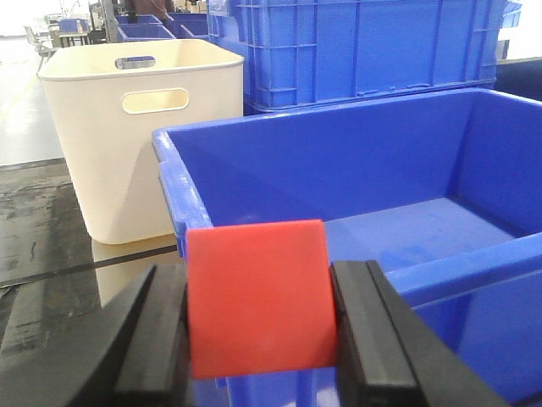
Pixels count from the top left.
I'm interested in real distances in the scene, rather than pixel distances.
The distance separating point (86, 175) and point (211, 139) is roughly 162 mm.
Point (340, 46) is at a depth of 573 mm.
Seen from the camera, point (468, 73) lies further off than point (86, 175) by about 152 mm.
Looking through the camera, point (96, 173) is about 514 mm away.
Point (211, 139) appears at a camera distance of 496 mm.
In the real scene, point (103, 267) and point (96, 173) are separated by 118 mm, point to point.
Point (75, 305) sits 463 mm from the camera.
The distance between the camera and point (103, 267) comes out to 524 mm.
